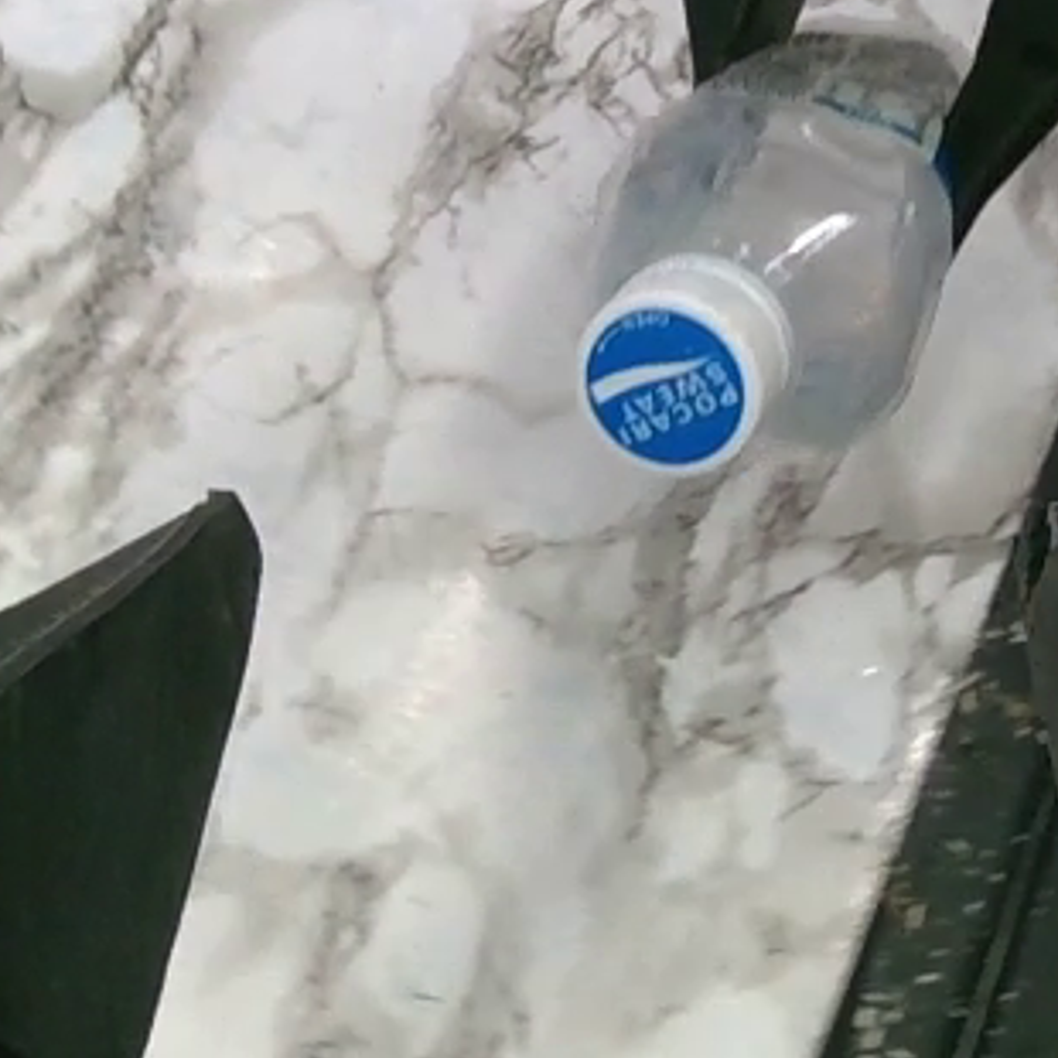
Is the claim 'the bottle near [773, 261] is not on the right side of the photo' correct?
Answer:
No
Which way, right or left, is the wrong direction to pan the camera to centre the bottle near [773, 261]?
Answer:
Left
